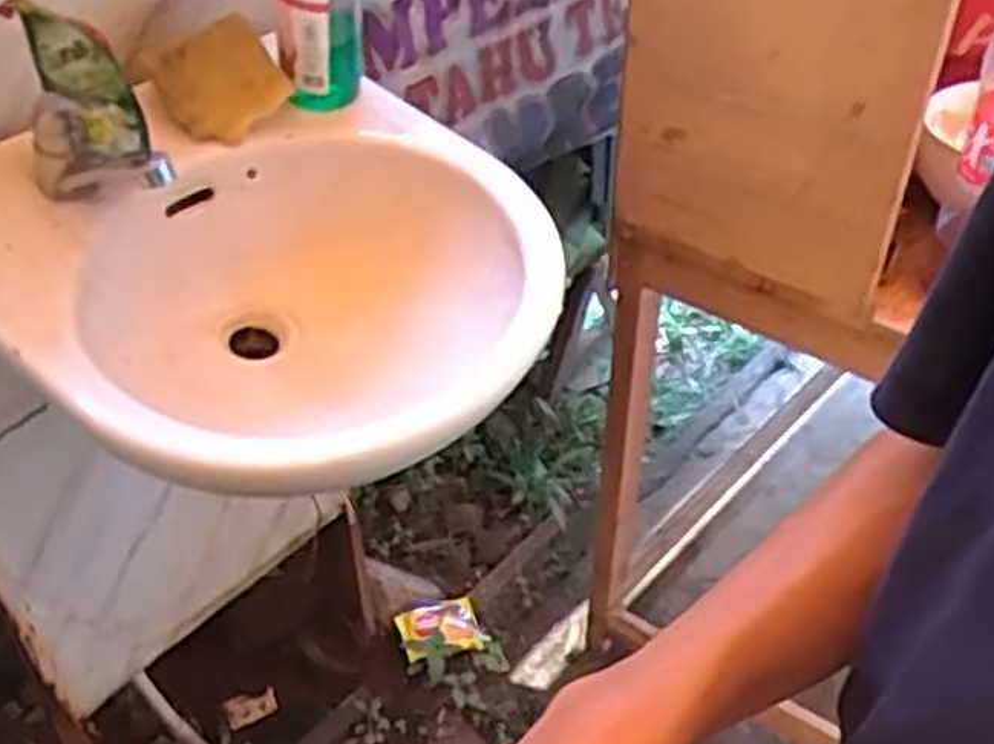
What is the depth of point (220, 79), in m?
0.872
